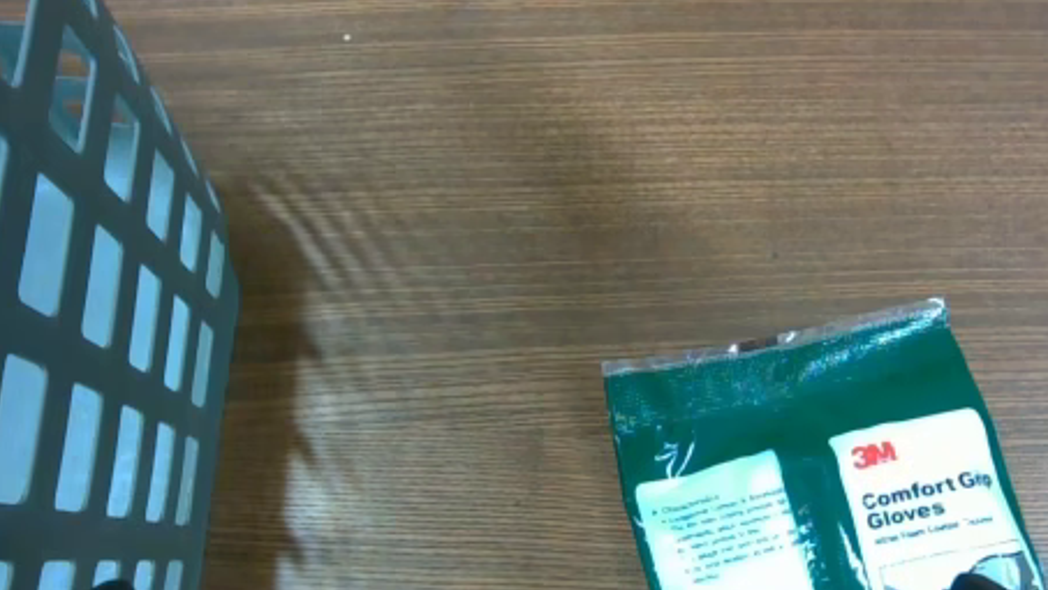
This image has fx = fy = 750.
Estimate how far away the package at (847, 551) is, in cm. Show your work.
Real span: about 12.9 cm
Opposite edges: (651, 589), (1019, 518)
Span in the image = sqrt((1019 - 651)^2 + (589 - 518)^2) = 375 px
Depth = focal length * real span / span in the image = 750 * 12.9 / 375 = 25.8 cm
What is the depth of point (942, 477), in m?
0.26
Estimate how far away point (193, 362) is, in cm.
23.7
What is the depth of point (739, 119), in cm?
31.6
